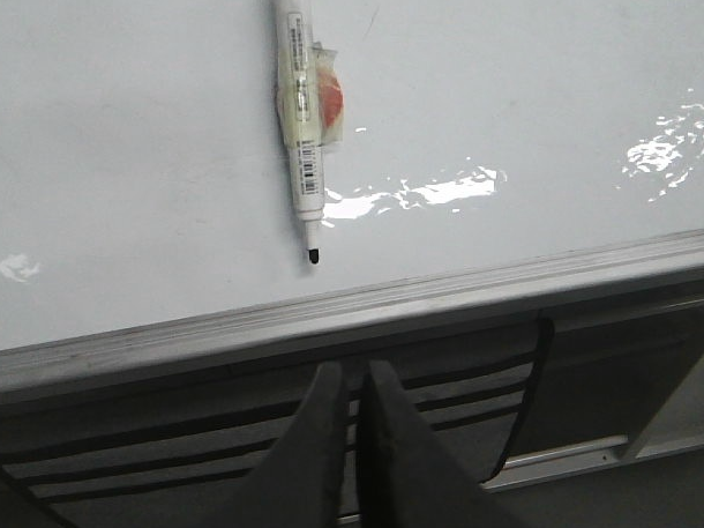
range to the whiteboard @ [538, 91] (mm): 279
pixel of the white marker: [301, 116]
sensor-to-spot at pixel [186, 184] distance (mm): 266
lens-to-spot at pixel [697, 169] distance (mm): 298
